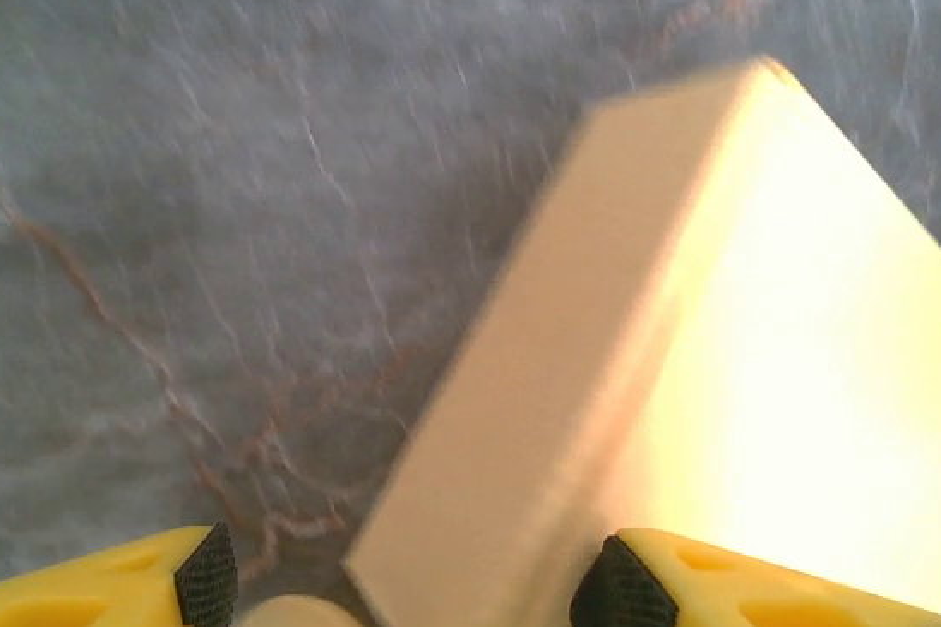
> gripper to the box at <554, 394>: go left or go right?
Right
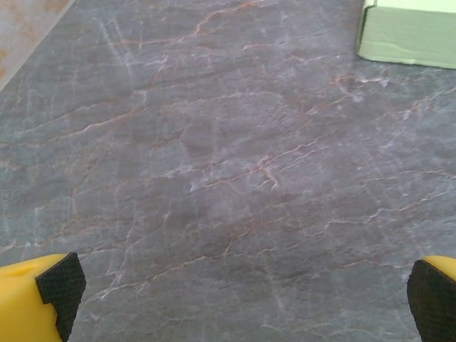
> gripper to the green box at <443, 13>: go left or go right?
Right
